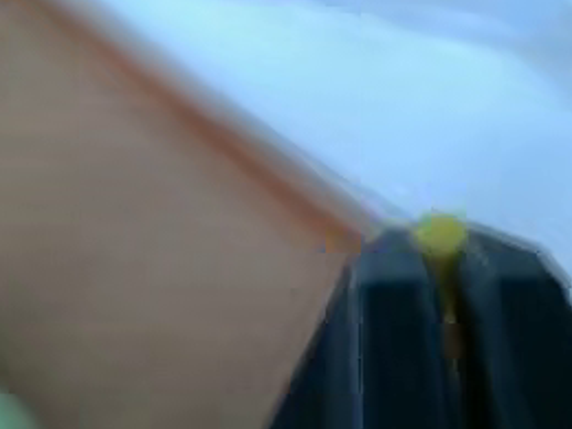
Kindly provide the distance between the yellow pushpin seen at <438, 234> and the spot at <91, 62>. Report lengths in cm. Digits only.
25
In the actual world, the spot at <526, 412> is how far from the spot at <410, 383>, in cm? Digits only.
1
Which is at a greater distance from the camera, the yellow pushpin seen at <438, 234> or the spot at <91, 62>?
spot at <91, 62>
Kindly provide the distance between the spot at <326, 339> and the spot at <5, 40>. Report lengths in cm. Digits only.
29
How much is the distance from the spot at <564, 58> to the spot at <520, 359>, in cm? Digits only.
30
Distance of the spot at <326, 339> from camera < 4cm? Reply YES or NO.
NO
Need the farther of the spot at <410, 383> and the spot at <564, 58> from the camera.
spot at <564, 58>
Tell me the distance between the camera and the spot at <526, 412>. Report lengths in cm. Digits only.
6
